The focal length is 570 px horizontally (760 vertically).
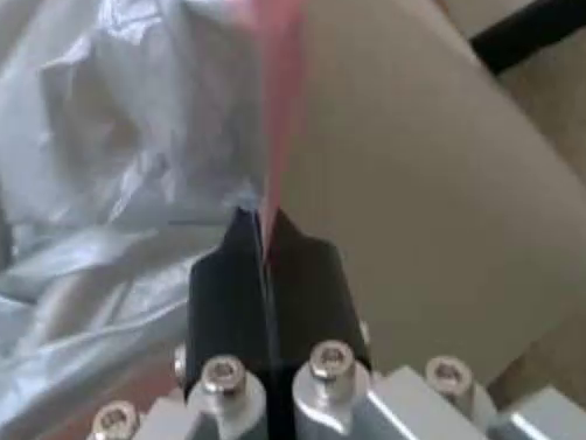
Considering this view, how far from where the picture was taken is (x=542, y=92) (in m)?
0.73

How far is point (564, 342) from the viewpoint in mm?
581

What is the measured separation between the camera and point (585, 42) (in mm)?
715

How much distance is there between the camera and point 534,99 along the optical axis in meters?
0.73
